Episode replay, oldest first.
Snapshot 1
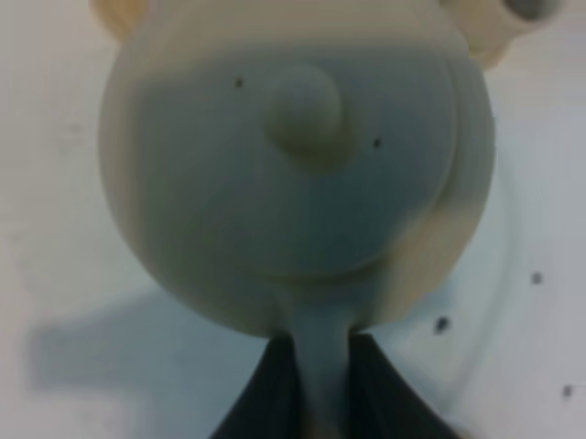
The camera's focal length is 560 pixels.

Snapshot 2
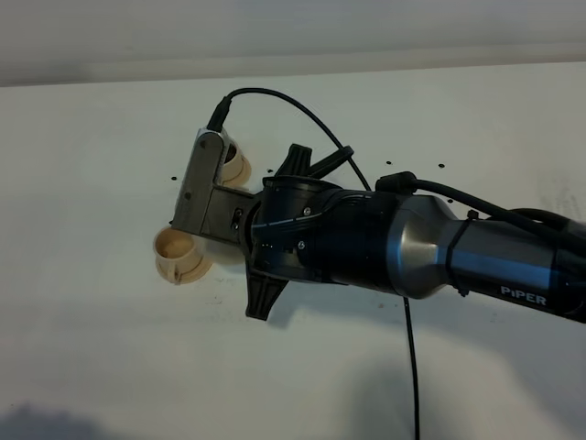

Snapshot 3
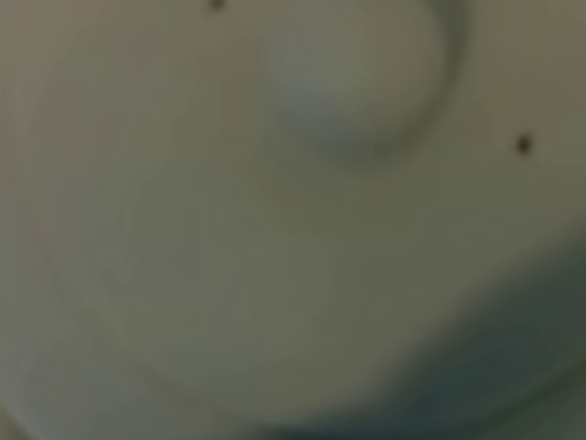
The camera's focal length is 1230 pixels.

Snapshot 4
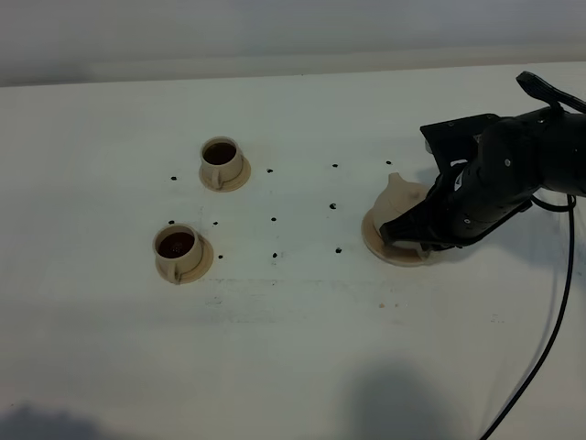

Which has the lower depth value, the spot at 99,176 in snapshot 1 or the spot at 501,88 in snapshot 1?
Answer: It's the spot at 99,176 in snapshot 1.
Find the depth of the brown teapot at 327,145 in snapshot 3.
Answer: I'd estimate 154 mm.
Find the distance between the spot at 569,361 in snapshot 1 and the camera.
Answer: Its depth is about 341 mm.
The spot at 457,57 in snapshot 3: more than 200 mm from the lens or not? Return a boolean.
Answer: false
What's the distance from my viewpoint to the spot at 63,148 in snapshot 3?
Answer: About 157 mm from the camera.
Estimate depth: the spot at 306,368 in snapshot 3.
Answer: Close to 150 mm.
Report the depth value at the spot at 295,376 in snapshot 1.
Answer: Roughly 100 mm from the viewpoint.
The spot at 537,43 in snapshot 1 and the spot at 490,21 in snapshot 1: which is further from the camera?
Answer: The spot at 537,43 in snapshot 1, it's more distant.
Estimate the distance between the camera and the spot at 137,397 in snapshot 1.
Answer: It's about 222 mm away.
